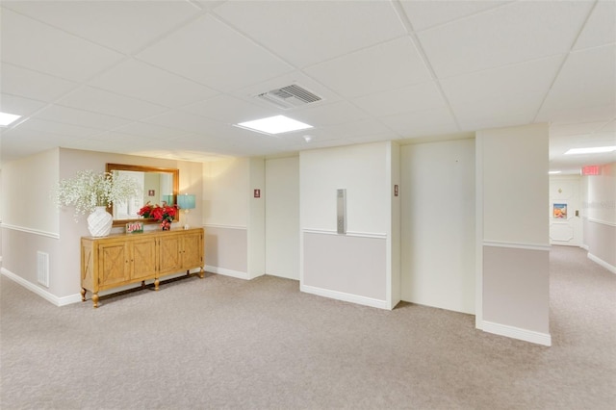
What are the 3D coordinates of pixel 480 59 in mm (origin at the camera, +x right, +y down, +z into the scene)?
(991, -836, 1711)

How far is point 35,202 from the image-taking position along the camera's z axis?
4.98 m

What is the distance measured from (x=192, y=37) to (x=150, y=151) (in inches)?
154

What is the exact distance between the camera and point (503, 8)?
1.27 metres

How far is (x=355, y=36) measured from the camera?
1.47 metres

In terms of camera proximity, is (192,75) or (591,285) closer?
(192,75)

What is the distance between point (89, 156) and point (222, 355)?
151 inches

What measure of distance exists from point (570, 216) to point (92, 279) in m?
12.4

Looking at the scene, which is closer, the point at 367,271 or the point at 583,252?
the point at 367,271

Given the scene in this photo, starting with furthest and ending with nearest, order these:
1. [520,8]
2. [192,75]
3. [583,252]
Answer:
[583,252], [192,75], [520,8]

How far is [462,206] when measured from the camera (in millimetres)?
4047

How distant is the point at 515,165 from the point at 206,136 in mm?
3624

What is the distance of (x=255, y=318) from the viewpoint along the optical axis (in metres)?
3.90

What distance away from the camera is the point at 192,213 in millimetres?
6207

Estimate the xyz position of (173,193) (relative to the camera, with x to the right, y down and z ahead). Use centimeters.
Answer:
(-263, -22, 584)

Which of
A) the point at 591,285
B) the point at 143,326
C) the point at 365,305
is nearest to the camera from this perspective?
the point at 143,326

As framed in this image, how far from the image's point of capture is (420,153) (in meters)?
4.32

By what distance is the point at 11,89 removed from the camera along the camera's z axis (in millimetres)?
2102

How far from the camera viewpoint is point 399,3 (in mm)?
1226

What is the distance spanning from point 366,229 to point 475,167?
1.61m

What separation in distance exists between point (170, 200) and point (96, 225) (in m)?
1.42

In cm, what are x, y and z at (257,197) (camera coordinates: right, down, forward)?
(-100, -14, 590)

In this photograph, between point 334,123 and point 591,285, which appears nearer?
point 334,123
